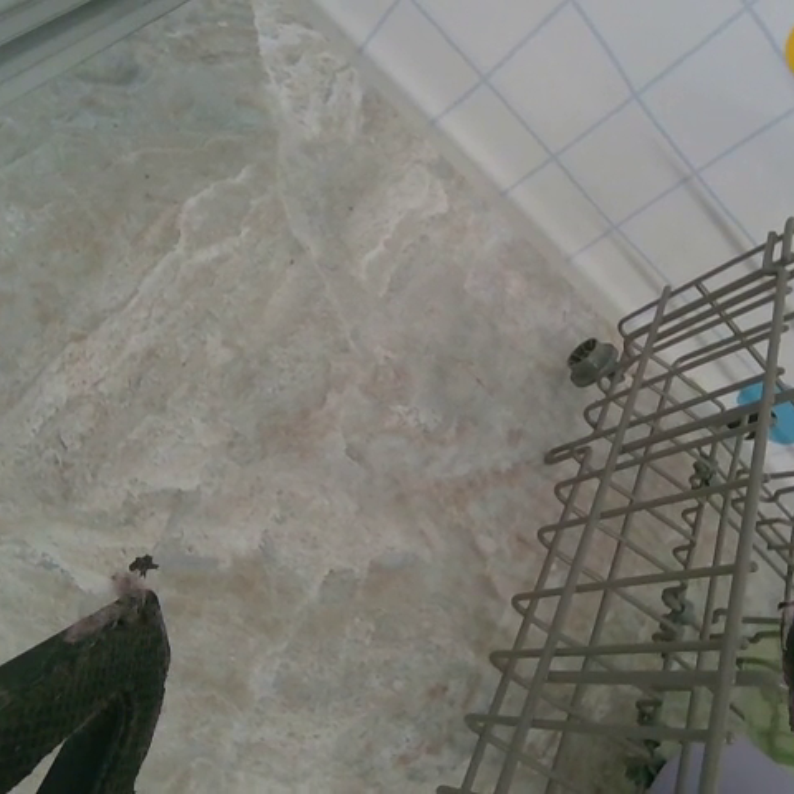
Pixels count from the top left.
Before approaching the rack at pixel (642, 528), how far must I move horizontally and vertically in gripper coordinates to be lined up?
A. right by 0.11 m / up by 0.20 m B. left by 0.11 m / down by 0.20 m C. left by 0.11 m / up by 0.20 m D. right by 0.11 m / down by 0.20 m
D
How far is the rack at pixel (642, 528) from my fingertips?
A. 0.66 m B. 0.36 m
B
